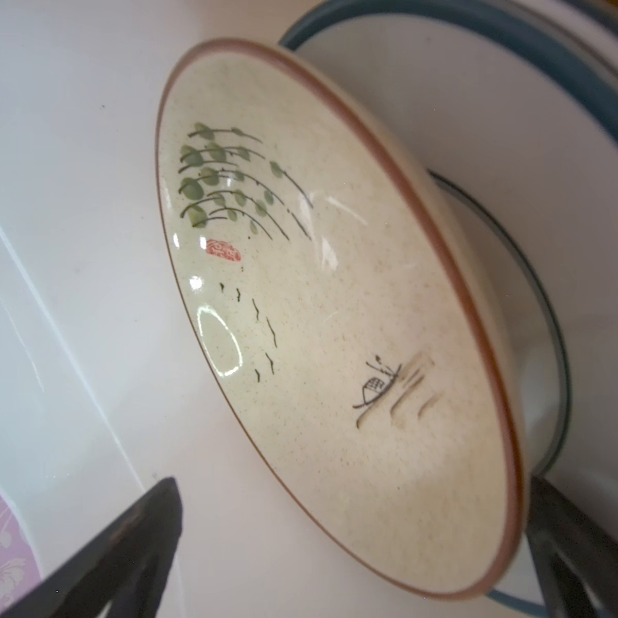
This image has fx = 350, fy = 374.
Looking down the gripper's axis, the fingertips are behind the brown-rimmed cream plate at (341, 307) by 5.2 centimeters.
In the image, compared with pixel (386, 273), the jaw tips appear lower.
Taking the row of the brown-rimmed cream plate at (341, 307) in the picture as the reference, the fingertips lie below it.
